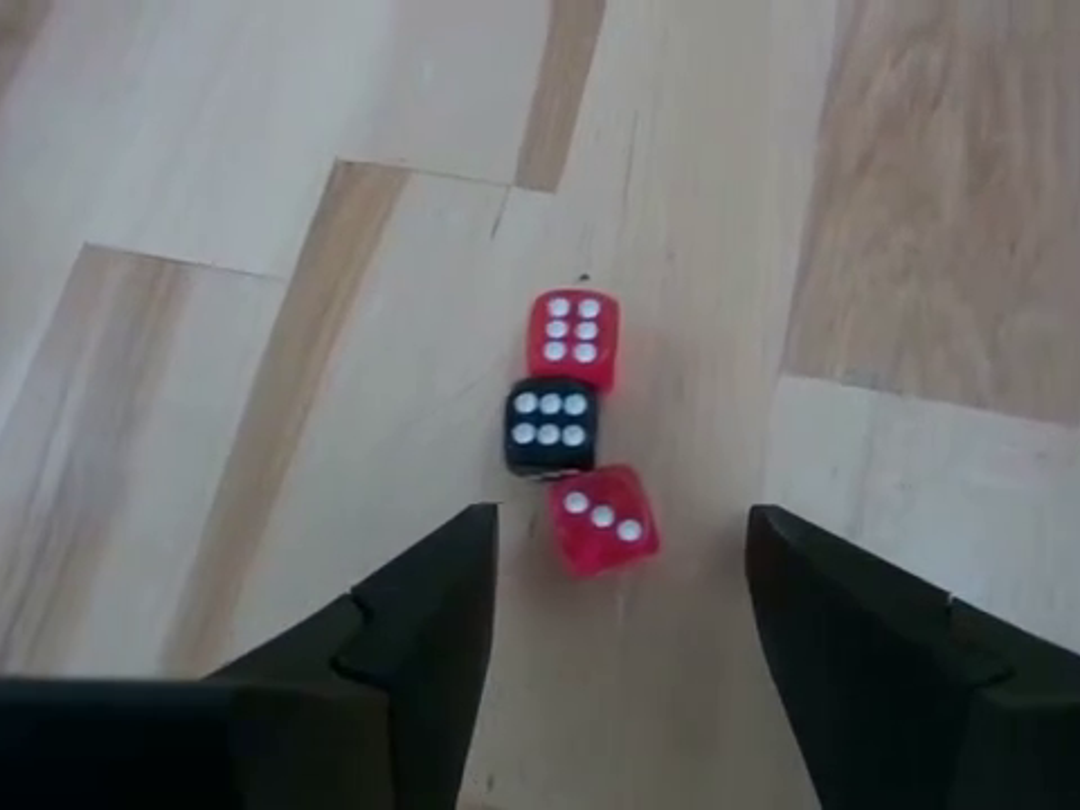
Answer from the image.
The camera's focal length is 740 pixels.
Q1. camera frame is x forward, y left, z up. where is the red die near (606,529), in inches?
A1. (4.1, -0.3, -0.7)

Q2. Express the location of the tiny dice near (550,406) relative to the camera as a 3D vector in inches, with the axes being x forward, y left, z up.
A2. (4.3, 0.1, 0.0)

